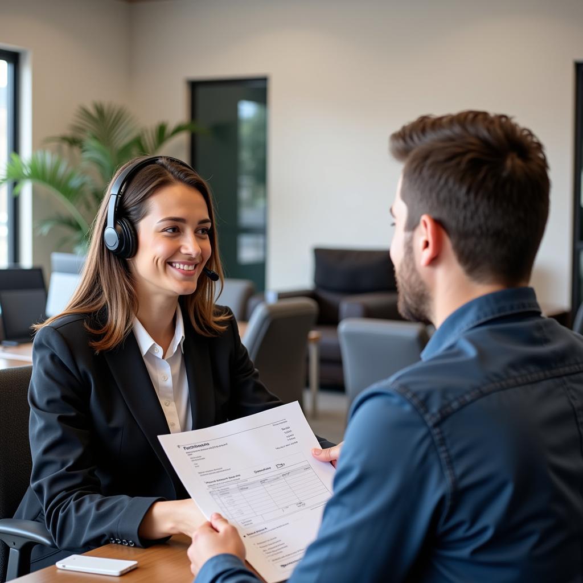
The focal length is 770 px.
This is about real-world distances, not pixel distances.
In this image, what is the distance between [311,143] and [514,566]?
21.4 ft

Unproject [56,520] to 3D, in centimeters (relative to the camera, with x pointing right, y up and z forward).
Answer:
(-44, -43, 144)

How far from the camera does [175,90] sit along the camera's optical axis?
7.81 meters

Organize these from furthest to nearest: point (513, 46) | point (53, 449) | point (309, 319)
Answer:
1. point (513, 46)
2. point (309, 319)
3. point (53, 449)

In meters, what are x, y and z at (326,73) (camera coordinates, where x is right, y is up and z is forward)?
(0.32, 2.00, 7.09)

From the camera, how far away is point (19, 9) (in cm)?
665

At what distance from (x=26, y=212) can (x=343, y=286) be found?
114 inches

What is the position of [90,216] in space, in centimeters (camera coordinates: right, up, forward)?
(-190, 71, 733)

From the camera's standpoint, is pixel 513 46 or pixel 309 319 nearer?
pixel 309 319

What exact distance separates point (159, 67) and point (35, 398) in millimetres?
6859

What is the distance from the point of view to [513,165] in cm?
94

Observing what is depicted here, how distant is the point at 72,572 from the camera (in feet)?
3.98

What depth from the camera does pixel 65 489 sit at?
4.77 ft

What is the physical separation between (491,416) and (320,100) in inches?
257

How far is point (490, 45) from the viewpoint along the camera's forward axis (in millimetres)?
6488

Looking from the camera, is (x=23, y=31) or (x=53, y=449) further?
(x=23, y=31)

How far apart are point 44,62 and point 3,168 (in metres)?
1.04

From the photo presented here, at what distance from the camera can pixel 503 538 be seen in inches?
34.5

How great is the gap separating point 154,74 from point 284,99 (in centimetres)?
154

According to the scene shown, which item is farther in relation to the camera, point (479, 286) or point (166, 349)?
point (166, 349)

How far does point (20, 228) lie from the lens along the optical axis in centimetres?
697

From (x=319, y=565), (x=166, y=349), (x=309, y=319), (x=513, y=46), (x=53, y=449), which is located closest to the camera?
(x=319, y=565)

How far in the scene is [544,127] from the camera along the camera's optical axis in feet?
20.9
